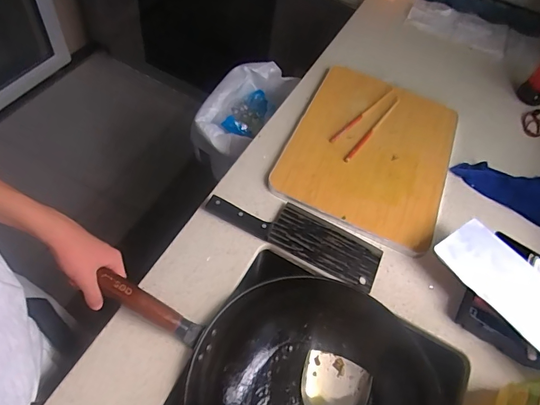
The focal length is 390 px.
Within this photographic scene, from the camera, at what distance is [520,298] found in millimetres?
582

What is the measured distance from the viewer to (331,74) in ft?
2.968

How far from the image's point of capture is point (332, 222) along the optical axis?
2.220 ft

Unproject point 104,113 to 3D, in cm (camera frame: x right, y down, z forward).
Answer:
(-81.9, -44.1, 192.6)

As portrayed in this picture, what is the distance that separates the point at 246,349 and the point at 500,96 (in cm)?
88.5

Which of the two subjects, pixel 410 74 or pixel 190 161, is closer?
pixel 410 74

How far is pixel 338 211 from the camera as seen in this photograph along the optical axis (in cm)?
68.1

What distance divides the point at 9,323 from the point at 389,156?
2.190 ft

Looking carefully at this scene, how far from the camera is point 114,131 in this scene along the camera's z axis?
1.925 m

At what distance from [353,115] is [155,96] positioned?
4.569 ft

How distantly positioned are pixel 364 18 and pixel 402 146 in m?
0.528

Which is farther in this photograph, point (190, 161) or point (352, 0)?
point (190, 161)

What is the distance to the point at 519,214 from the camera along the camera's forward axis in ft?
2.515

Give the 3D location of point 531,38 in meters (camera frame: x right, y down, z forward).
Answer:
(0.759, -0.477, 1.172)

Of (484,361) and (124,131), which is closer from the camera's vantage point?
(484,361)

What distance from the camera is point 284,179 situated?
2.336 ft

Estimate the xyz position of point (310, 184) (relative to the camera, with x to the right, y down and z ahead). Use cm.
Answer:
(7.3, -3.2, 71.3)

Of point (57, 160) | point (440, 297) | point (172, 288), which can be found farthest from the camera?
point (57, 160)

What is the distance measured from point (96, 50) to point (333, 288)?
70.81 inches

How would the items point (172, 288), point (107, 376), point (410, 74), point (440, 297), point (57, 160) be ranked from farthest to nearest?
point (57, 160) → point (410, 74) → point (440, 297) → point (172, 288) → point (107, 376)

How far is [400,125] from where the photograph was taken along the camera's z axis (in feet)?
2.718

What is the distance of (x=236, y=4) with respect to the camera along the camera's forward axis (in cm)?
138.9

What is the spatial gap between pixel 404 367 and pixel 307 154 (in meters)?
0.398
